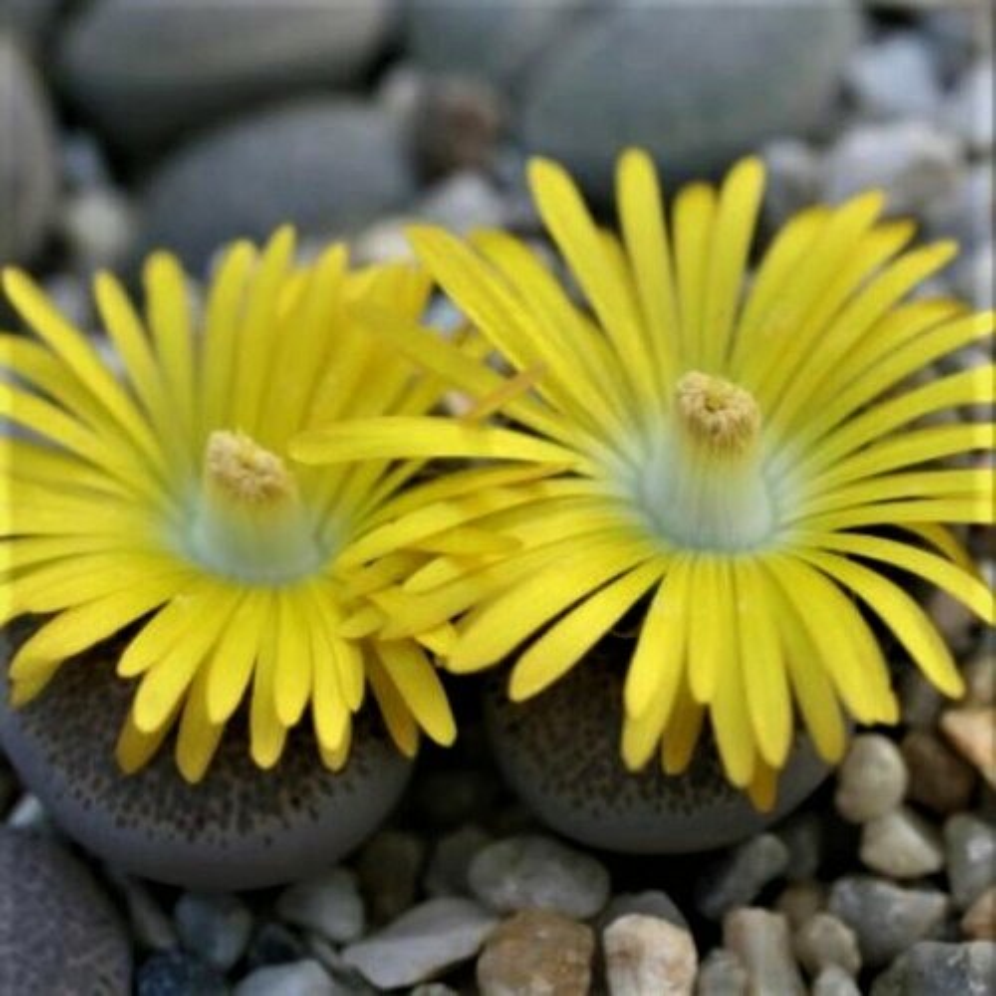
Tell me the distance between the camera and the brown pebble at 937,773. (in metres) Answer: 0.239 m.
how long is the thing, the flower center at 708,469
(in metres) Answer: 0.012 m.
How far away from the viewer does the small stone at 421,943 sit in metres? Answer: 0.228 m.
